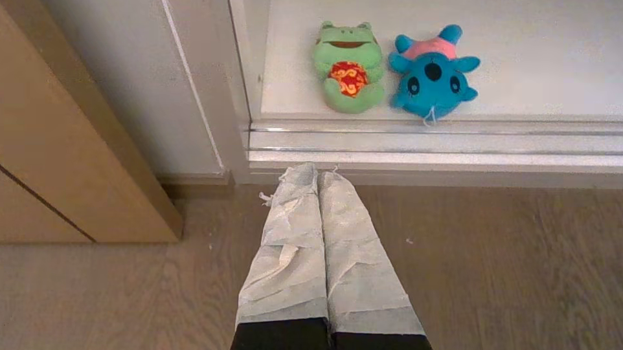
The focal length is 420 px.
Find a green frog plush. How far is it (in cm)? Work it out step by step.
Pixel: (346, 50)
Opposite edges: (348, 27), (348, 112)
Apparent size = 112 - 27 = 85 px
Actual size ≈ 16.1 cm
Depth = focal length × actual size / apparent size = 420 × 16.1 / 85 = 79.6 cm
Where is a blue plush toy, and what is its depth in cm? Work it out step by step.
Pixel: (432, 90)
Opposite edges: (400, 81), (478, 65)
Apparent size = √((478 - 400)² + (81 - 65)²) = 80 px
Actual size ≈ 14.8 cm
Depth = focal length × actual size / apparent size = 420 × 14.8 / 80 = 77.7 cm
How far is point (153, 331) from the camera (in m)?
0.720
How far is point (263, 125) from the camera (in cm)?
80.2
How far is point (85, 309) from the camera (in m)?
0.743
